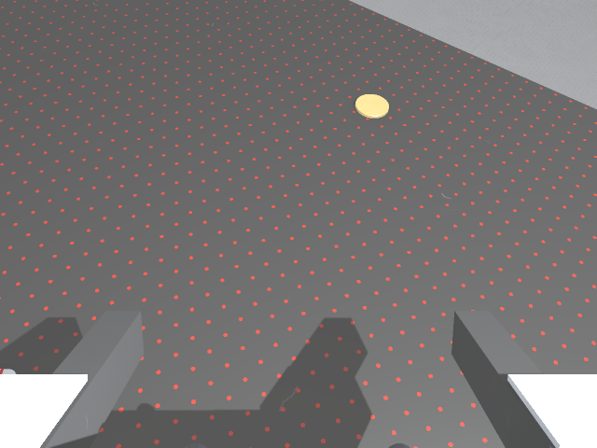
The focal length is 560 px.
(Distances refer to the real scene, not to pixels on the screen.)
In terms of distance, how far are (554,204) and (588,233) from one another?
0.070ft

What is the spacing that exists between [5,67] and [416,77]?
0.25 metres

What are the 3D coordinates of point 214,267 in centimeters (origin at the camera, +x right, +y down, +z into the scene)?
(-3.8, 1.9, 25.1)

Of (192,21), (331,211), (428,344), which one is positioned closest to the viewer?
(428,344)

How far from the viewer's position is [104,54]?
1.127ft

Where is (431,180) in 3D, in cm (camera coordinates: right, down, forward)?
(6.9, -2.3, 29.1)

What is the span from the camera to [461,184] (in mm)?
290

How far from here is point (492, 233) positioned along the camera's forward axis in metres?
0.27

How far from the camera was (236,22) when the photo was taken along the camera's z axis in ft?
1.22

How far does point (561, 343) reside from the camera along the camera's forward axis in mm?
236

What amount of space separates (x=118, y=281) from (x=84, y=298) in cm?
1.6

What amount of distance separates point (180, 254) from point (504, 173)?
6.82 inches

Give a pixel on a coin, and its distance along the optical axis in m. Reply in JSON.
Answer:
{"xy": [371, 105], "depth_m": 0.323}

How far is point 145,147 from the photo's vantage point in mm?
296

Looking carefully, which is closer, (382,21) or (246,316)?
(246,316)

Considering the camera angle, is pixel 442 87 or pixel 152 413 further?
pixel 442 87

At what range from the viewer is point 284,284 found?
0.25 metres

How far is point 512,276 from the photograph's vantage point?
25.6cm
